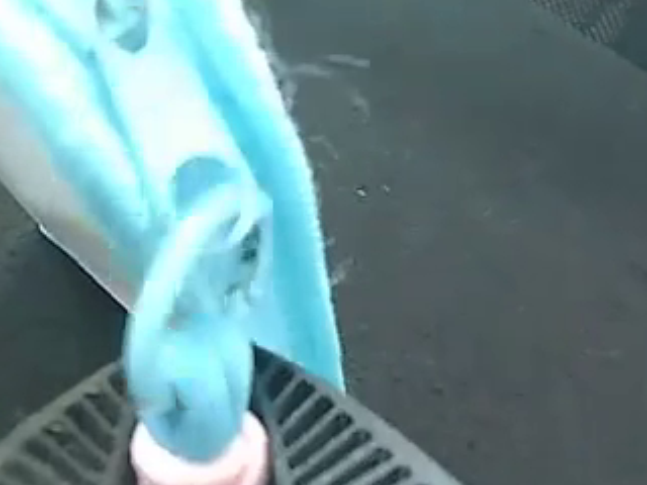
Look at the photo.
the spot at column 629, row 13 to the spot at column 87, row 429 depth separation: 39.5 centimetres
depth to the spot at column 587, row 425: 29.1 centimetres
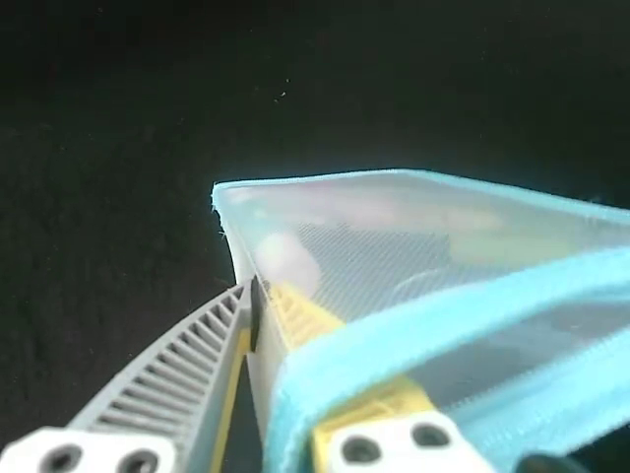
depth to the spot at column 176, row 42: 36.2 centimetres
